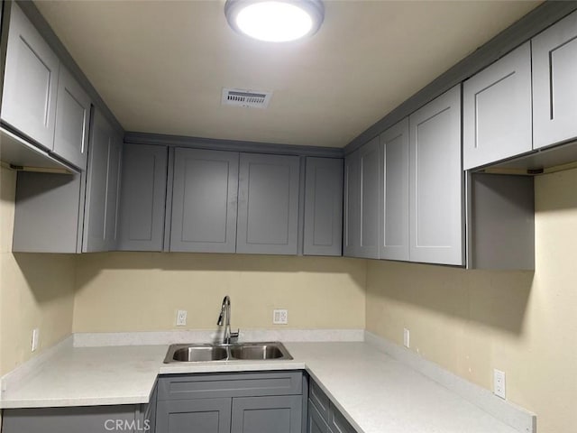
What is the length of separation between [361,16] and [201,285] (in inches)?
88.2

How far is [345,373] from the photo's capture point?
234cm

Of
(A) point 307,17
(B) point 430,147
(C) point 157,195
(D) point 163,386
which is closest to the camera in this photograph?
(A) point 307,17

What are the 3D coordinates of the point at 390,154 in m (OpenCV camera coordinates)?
(0.56, -0.34, 2.28)

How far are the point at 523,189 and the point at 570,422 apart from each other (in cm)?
84

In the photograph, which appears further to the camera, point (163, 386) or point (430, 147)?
point (163, 386)

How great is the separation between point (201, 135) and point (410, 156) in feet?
4.66

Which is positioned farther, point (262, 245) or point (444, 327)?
point (262, 245)

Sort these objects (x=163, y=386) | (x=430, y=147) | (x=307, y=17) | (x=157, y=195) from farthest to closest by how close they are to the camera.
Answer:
(x=157, y=195) > (x=163, y=386) > (x=430, y=147) > (x=307, y=17)

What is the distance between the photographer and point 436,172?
1.81m

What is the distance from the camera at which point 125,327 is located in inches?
116

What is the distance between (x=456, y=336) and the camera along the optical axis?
2.07 metres

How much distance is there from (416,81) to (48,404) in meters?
2.16

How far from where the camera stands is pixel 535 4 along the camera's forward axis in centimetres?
126

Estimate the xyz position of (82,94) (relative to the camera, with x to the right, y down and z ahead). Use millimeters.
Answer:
(-937, -556, 1896)

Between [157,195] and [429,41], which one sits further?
[157,195]

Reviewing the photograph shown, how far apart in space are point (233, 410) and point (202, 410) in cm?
18

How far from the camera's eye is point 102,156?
2258 mm

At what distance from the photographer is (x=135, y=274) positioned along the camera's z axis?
2982mm

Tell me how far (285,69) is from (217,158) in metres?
1.24

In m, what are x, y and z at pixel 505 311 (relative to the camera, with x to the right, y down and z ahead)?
(0.91, 0.40, 1.75)

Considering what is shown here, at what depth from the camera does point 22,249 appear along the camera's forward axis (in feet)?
6.25

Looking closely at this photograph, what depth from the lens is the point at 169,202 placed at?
9.22 ft
